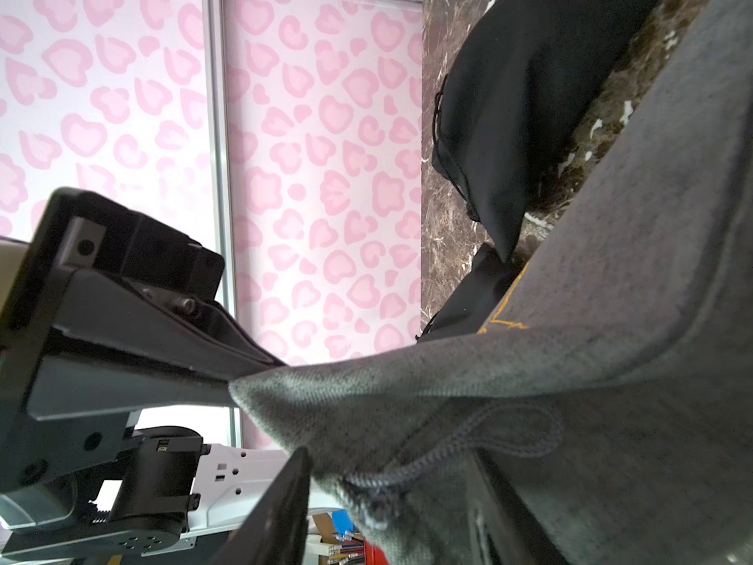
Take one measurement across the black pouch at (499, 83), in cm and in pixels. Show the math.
True size ≈ 11.2 cm
Edge pixels: (456, 58), (574, 127)
Size in pixels = √((574 − 456)² + (127 − 58)²) = 137 px
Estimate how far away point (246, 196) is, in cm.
64.7
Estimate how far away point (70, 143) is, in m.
0.576
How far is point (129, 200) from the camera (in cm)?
60.5
